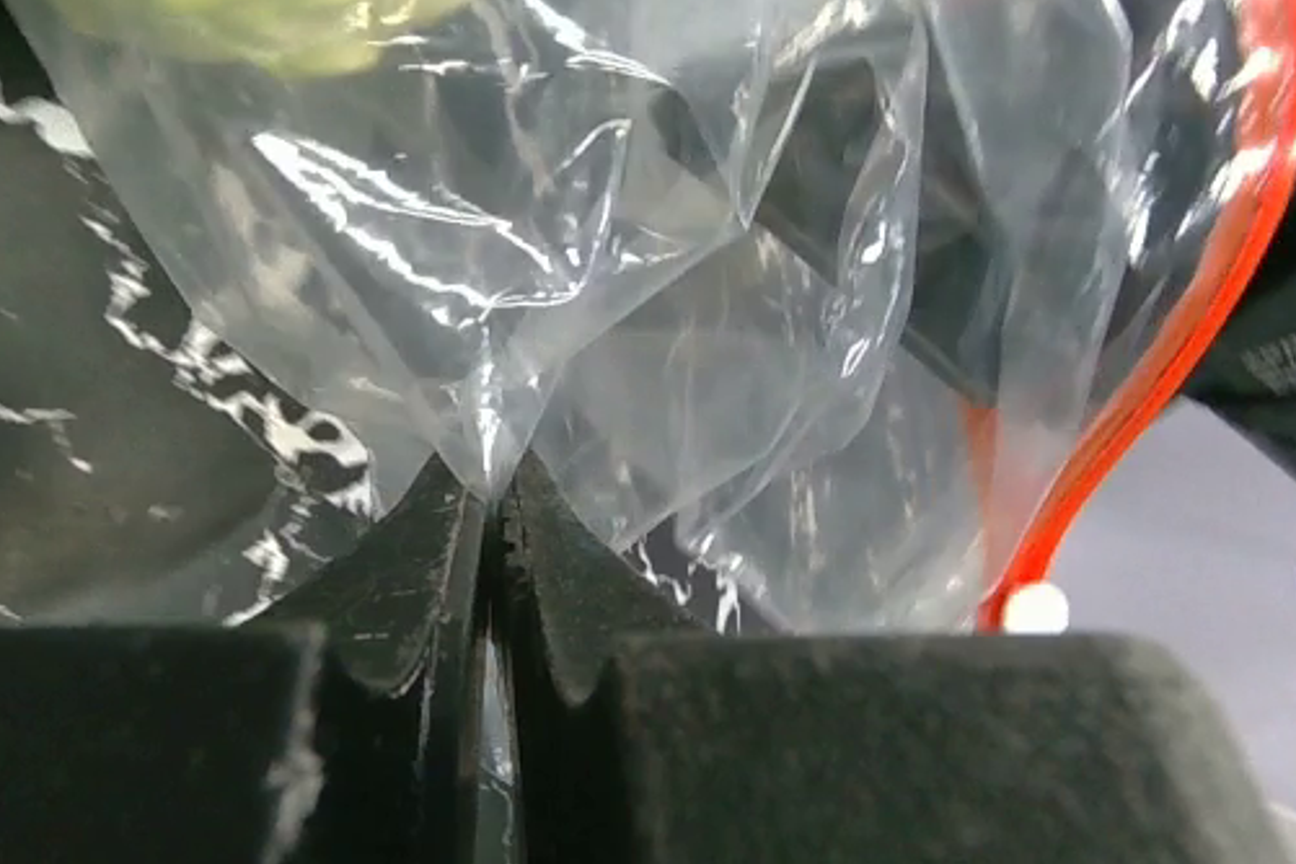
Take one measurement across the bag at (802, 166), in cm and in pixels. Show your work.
Actual size ≈ 19.7 cm
Endpoints: (104, 166), (1294, 166)
Size in pixels = 1294 - 104 = 1190 px
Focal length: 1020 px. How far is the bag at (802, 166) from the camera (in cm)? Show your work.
Distance from the camera = focal length · actual size / size in pixels = 1020 · 19.7 / 1190 = 16.9 cm
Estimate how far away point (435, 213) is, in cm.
18.4
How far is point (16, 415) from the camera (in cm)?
16.5
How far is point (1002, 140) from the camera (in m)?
0.180
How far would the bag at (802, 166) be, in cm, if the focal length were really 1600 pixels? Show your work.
Distance from the camera = focal length · actual size / size in pixels = 1600 · 19.7 / 1190 = 26.5 cm
